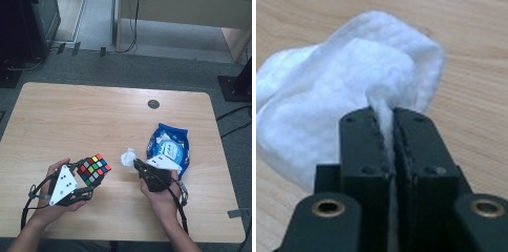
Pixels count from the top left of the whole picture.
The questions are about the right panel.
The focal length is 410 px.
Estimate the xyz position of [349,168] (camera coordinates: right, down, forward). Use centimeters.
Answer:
(-0.6, 0.8, 7.8)

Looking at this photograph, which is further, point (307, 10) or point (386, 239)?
point (307, 10)

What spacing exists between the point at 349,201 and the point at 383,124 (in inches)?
1.33

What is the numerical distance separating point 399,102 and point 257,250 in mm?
95

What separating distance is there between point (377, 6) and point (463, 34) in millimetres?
64

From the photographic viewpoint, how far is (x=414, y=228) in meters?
0.078

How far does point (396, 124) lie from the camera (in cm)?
9.9

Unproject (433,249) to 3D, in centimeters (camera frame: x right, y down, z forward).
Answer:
(1.0, 2.3, 7.9)

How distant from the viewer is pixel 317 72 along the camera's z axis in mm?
131

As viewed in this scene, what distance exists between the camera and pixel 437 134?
9.2 centimetres

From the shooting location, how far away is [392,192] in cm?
8.9

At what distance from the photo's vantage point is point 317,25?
10.51 inches

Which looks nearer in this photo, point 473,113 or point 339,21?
point 473,113

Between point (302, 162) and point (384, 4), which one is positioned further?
point (384, 4)

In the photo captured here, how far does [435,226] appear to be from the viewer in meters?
0.078

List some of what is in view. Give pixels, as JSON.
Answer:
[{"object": "crumpled white wipe", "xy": [328, 94]}]

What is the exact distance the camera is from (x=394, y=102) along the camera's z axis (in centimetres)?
11.2
